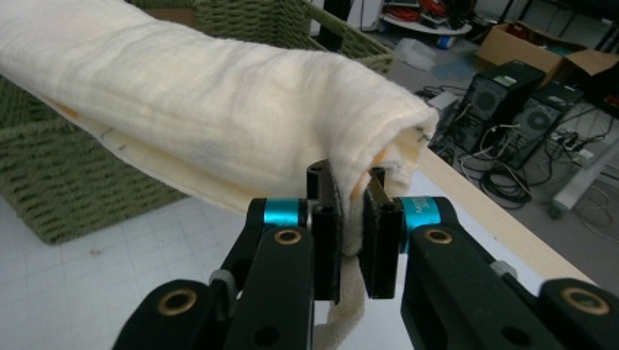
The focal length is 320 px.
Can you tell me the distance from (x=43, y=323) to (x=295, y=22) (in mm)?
472

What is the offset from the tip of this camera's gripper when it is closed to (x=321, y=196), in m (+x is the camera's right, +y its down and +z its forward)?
(-0.005, -0.001, -0.028)

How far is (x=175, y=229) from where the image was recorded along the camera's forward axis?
299 mm

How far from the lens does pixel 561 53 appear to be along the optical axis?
1997 mm

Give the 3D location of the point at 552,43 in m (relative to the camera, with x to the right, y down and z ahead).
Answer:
(1.651, -0.894, 2.137)

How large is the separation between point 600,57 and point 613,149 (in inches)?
37.74

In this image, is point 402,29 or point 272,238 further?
point 402,29

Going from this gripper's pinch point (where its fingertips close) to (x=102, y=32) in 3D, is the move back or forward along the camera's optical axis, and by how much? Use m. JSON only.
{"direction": "forward", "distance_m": 0.044}

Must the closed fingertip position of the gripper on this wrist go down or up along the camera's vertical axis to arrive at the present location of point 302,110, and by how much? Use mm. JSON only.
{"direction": "up", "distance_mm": 31}

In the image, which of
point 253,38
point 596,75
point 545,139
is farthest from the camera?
point 596,75

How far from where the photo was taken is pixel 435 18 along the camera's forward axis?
2475mm

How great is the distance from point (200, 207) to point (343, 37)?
0.936ft

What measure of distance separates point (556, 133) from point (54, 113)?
211.5 centimetres

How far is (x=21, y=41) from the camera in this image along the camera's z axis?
163 mm

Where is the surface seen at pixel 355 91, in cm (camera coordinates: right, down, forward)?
(1.5, -2.8, 10.5)

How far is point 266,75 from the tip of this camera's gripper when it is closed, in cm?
5.4

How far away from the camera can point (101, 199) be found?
0.881ft

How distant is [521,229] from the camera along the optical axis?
367mm

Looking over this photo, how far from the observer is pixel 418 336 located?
0.219ft

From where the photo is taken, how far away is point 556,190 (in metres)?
1.447

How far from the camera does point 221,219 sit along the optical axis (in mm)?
314

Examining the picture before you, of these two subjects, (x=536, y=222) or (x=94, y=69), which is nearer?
(x=94, y=69)

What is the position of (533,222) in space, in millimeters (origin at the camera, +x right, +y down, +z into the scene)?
(916, 196, 1286)

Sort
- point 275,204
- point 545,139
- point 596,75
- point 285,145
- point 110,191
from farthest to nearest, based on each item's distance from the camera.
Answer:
point 596,75 > point 545,139 > point 110,191 > point 285,145 > point 275,204

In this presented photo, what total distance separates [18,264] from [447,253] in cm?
33.3

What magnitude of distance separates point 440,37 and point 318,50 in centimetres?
248.2

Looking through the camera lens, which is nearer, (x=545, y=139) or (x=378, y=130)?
(x=378, y=130)
